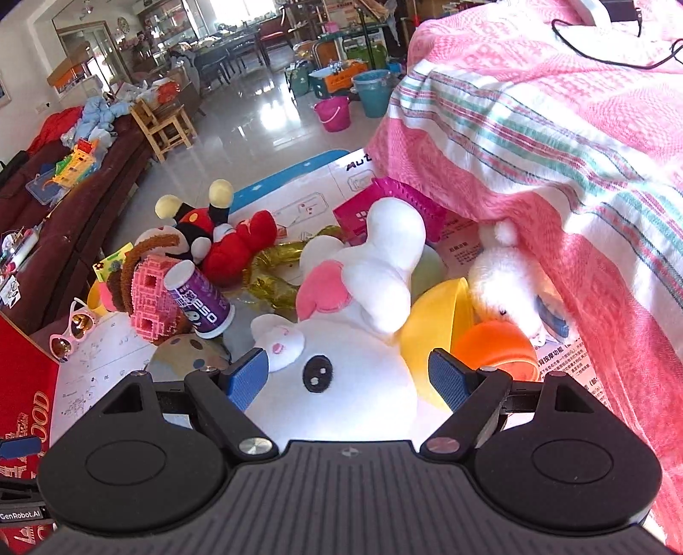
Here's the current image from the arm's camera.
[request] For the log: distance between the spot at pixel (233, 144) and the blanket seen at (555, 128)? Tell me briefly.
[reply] roughly 2307 mm
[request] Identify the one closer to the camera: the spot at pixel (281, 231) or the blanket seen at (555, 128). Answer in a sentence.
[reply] The blanket seen at (555, 128) is the nearer one.
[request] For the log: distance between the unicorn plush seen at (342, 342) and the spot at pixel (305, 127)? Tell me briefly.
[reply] Roughly 1989 mm.
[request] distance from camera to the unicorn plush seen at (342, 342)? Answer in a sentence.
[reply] The unicorn plush seen at (342, 342) sits about 192 mm away.
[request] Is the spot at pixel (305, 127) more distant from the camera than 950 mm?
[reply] yes
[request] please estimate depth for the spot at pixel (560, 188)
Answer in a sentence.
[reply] I'd say 134 mm.
